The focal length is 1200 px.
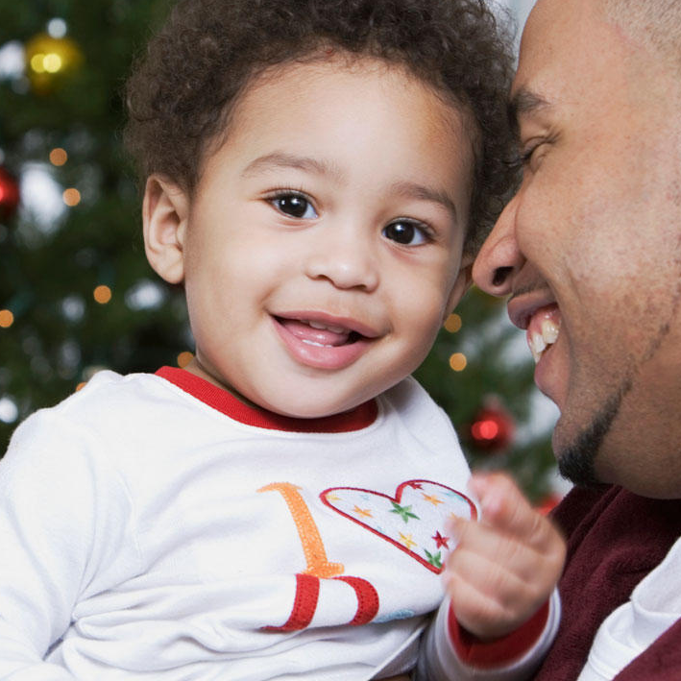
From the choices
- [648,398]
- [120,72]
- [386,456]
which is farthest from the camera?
[120,72]

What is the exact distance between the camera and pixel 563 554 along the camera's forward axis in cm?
115

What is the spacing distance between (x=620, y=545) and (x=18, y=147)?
7.00ft

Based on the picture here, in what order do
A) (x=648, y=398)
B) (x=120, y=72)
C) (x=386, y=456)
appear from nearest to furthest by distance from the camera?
(x=648, y=398) → (x=386, y=456) → (x=120, y=72)

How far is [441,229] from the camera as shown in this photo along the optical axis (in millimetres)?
1316

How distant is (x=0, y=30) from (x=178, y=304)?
2.53 ft

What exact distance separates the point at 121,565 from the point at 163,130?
0.56 meters

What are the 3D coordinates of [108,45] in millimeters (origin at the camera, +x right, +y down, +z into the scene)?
(-545, -691, 2801)

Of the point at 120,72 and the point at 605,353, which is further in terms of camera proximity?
the point at 120,72

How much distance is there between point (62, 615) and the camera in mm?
1104

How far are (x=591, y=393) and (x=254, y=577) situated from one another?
365 mm

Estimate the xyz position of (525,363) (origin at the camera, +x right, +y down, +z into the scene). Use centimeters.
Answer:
(51, 6, 329)

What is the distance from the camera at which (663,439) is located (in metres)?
1.11

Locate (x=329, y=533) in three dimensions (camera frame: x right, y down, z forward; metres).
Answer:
(-0.01, 0.19, 1.18)

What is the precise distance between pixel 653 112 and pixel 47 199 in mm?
2456

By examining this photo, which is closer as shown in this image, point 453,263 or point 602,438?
point 602,438

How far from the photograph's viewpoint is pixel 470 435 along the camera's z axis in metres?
3.04

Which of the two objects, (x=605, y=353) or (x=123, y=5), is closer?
(x=605, y=353)

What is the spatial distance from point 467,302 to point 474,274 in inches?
69.5

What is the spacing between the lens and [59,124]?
2804 mm

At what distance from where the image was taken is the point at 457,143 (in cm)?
134

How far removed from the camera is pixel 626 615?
116 cm

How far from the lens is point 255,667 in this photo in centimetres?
113
